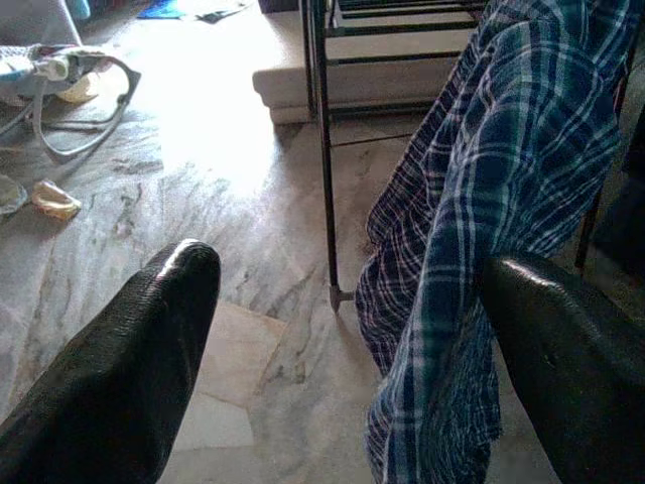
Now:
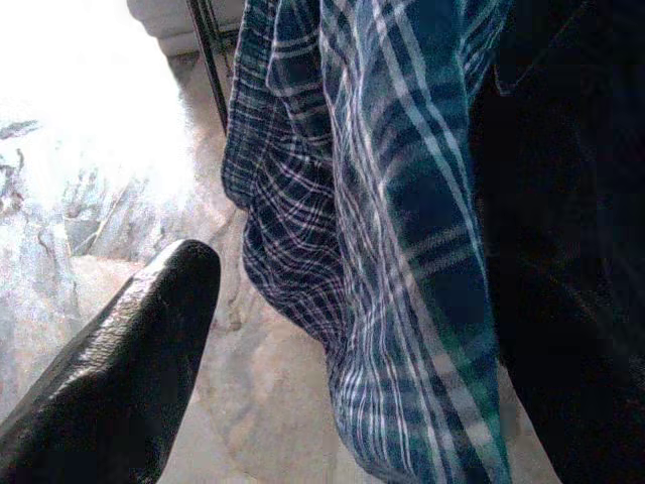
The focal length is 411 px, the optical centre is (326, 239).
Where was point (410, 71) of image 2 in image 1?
moved
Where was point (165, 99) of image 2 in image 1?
[267, 159]
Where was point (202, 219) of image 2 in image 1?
[283, 270]
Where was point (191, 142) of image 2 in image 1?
[284, 200]
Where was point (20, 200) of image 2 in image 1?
[132, 227]
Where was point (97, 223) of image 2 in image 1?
hidden
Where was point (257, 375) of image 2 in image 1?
[313, 432]
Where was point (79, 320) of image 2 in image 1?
hidden
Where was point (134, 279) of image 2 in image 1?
on the gripper
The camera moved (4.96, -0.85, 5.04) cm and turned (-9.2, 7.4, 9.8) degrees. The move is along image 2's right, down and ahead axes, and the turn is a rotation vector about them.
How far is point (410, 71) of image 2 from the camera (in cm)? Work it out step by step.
Same point in image 1: it moved, so can't triangulate
Estimated depth: about 7.3 cm
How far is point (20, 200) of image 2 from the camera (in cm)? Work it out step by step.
Same point in image 1: (132, 227)
Lens distortion: small
Without the rotation = (132, 227) rotated by (9.2, -7.4, -9.8) degrees = (55, 198)
Shift in x = 55 - 20 = 35 px
Pixels from centre = 55 - 326 = -271 px
Depth = (focal length * move right - pixels from centre * move ahead) / shift = (411 * 4.96 - (-271) * 5.04) / 35 = (2038.56 - (-1365.84)) / 35 = 3404.4 / 35 = 97.3 cm
